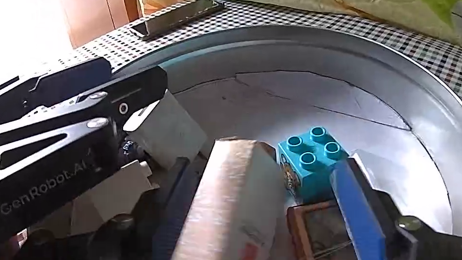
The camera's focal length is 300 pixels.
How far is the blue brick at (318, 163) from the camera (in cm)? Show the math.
Real span ≈ 3.3 cm
Endpoints: (291, 178), (344, 150)
Span in the image = √((344 − 291)² + (178 − 150)²) = 60 px
Distance from the camera = focal length × real span ÷ span in the image = 300 × 3.3 ÷ 60 = 16.5 cm
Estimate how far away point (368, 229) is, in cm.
7.9
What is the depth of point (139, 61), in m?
0.234
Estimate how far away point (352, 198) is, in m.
0.094
